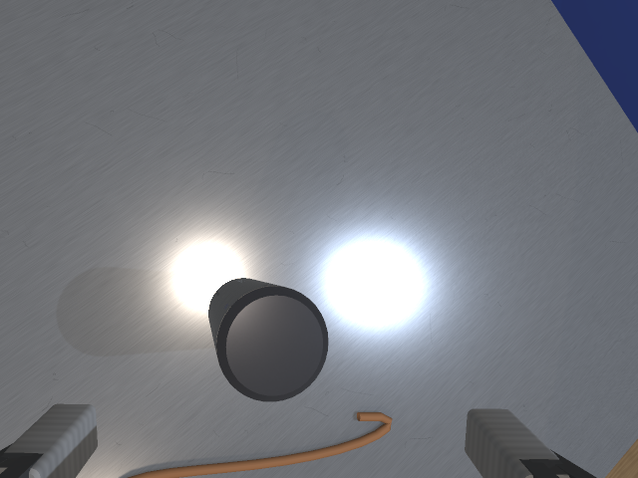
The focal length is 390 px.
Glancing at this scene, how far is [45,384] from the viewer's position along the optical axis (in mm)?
258

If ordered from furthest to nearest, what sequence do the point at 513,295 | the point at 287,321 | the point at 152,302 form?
the point at 513,295 → the point at 152,302 → the point at 287,321

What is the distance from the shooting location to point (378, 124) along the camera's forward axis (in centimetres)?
35.1

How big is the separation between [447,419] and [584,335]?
0.164 meters

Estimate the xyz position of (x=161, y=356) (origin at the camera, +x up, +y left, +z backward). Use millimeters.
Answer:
(-88, 118, -284)

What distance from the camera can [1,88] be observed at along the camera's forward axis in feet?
0.859

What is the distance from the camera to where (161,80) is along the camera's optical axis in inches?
11.69

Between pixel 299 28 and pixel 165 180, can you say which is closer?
pixel 165 180

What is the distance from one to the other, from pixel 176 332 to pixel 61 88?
0.202m

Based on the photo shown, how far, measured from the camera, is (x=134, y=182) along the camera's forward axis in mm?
286

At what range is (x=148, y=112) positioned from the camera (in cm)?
29.2

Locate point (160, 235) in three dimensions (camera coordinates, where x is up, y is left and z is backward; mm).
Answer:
(3, 121, -289)

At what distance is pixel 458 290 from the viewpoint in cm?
36.4

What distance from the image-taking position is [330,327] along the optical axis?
0.325 metres

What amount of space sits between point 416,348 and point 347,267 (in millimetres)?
93

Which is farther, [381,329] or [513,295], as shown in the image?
[513,295]

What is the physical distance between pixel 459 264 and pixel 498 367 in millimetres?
100
